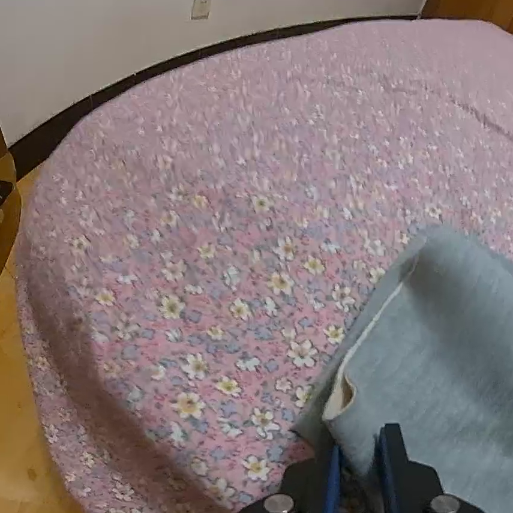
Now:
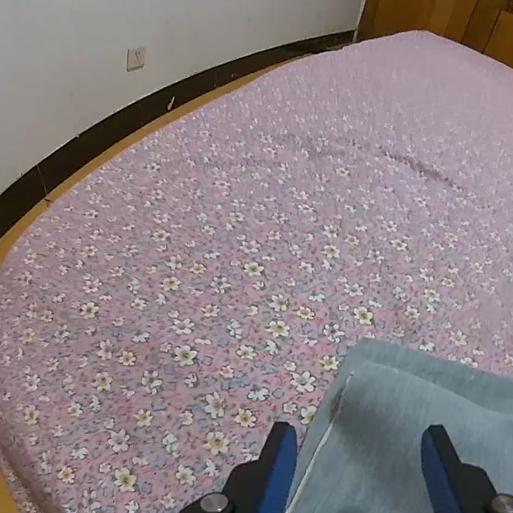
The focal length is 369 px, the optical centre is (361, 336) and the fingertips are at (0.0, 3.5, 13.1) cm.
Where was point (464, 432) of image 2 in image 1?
out of view
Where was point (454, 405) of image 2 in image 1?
out of view
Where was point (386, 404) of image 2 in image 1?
[461, 266]
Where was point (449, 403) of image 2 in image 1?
out of view
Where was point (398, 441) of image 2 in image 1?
[469, 307]
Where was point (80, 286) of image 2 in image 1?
[157, 144]
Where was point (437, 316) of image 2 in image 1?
[498, 227]
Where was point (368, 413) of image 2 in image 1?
[442, 273]
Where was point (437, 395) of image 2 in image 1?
[506, 277]
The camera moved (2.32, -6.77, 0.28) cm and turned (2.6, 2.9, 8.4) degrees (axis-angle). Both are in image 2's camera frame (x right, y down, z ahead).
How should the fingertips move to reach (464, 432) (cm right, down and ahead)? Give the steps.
Match in image 1: out of view, so can't triangulate
Depth ≈ 19.4 cm
Right of the camera ≈ 5.7 cm
Down from the camera ≈ 5.3 cm
From the fingertips = (right, down, depth) − fingertips = (5.7, 5.3, 19.4) − (0.0, 3.5, 13.1) = (5.7, 1.8, 6.3) cm
Between the fingers? no
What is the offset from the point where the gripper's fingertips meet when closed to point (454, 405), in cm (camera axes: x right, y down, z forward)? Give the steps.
Match in image 1: out of view, so can't triangulate
Depth ≈ 20.1 cm
Right of the camera ≈ 5.3 cm
Down from the camera ≈ 3.9 cm
From the fingertips = (right, down, depth) − fingertips = (5.3, 3.9, 20.1) − (0.0, 3.5, 13.1) = (5.3, 0.4, 7.0) cm
Between the fingers? no
